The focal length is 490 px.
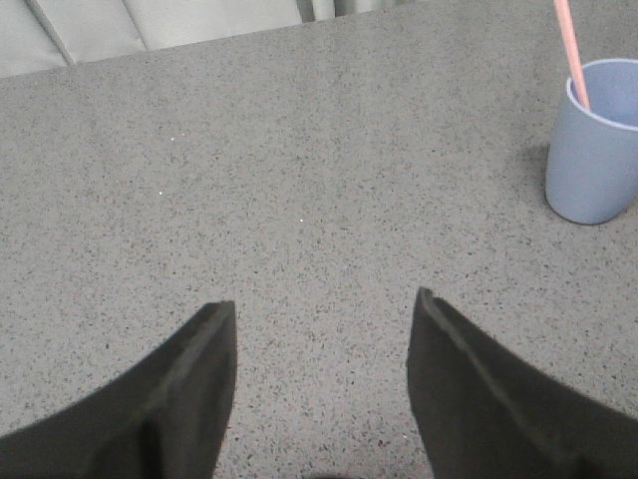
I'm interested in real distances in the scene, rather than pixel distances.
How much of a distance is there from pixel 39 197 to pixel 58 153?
61 mm

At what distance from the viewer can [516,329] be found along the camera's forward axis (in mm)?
330

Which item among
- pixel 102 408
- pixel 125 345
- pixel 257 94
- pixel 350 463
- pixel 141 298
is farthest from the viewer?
pixel 257 94

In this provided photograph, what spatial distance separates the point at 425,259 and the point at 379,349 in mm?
82

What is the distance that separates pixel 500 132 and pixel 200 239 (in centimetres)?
28.9

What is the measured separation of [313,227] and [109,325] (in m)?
0.170

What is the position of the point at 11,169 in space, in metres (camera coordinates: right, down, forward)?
(-0.303, -0.047, 0.484)

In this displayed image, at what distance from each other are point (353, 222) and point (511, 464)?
0.331 meters

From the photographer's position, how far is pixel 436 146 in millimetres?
453

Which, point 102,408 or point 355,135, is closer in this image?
point 102,408

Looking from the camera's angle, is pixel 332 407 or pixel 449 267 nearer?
pixel 332 407

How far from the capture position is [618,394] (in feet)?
0.974

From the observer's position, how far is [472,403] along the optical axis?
0.087m

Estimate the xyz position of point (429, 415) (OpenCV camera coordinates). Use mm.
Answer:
(24, 43, 107)

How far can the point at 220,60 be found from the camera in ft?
1.905

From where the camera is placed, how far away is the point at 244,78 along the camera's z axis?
552 millimetres

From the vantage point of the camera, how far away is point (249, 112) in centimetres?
51.1

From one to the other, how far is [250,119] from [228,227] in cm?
14.3

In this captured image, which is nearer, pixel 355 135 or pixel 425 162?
pixel 425 162

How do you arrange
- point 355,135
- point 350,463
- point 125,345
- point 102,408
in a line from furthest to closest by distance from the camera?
point 355,135, point 125,345, point 350,463, point 102,408

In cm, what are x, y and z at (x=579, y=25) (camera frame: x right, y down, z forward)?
(29.7, -21.9, 56.4)

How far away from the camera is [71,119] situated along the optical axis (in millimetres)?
528

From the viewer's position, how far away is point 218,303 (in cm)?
11.5
